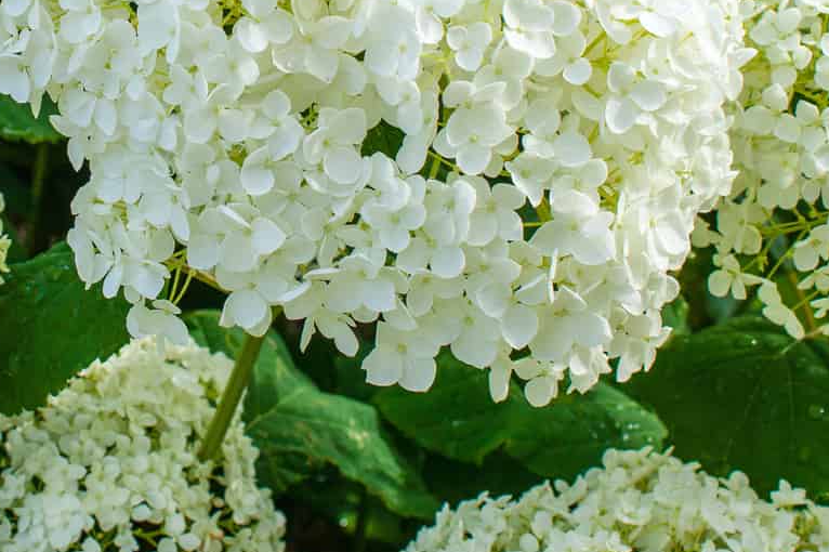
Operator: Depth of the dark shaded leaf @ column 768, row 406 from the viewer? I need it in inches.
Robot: 24.9
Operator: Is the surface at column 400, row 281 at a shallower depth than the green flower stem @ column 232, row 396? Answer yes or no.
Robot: Yes
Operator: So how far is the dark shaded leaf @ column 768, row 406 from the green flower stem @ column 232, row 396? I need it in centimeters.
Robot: 15.9
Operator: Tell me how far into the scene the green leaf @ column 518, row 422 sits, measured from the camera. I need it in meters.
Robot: 0.676
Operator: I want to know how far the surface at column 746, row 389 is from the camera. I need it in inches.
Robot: 25.1
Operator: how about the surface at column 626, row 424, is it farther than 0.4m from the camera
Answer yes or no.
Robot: Yes
